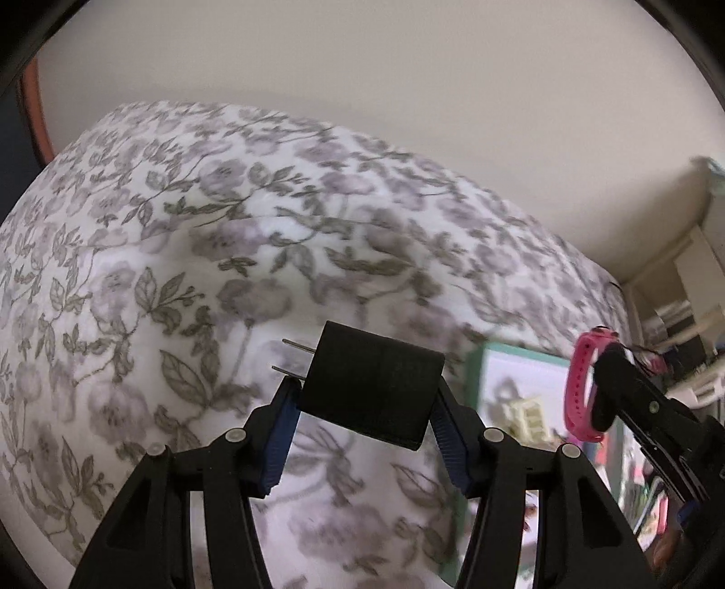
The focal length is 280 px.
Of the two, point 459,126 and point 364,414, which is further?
point 459,126

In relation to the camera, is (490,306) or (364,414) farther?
(490,306)

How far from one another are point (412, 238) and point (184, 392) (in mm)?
266

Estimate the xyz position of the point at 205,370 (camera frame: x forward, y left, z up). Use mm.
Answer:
(193, 124, -47)

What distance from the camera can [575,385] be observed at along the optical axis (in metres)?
0.131

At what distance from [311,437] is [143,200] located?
32.7cm

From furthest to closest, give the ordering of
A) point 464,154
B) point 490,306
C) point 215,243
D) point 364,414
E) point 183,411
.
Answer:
point 464,154 → point 490,306 → point 215,243 → point 183,411 → point 364,414

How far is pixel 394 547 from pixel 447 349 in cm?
18.8

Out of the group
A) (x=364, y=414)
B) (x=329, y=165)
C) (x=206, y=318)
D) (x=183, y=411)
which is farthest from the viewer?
(x=329, y=165)

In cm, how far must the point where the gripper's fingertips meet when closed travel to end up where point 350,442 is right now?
9.6

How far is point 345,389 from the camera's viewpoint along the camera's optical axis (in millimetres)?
104

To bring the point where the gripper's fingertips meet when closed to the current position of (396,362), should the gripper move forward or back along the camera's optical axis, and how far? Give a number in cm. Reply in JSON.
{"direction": "back", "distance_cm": 2.3}

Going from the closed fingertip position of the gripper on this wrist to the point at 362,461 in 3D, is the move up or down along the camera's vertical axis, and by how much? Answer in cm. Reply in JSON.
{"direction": "down", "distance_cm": 8.2}

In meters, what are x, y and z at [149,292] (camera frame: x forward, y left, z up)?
(0.202, 0.195, 0.017)

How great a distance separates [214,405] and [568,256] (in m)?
0.557

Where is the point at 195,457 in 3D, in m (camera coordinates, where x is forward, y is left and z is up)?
(0.064, 0.049, -0.043)

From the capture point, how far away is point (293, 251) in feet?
0.839

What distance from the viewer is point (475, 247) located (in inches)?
12.74

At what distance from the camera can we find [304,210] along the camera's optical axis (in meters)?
0.283

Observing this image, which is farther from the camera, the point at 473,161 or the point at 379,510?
the point at 473,161

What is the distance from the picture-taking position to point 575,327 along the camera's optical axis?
318mm

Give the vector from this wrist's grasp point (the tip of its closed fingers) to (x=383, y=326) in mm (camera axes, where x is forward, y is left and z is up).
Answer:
(117, -19, 21)

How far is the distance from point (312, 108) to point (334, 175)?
0.592 feet

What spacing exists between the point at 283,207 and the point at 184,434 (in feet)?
0.788

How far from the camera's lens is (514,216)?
0.386 meters

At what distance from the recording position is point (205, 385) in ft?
0.619

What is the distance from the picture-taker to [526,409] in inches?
8.50
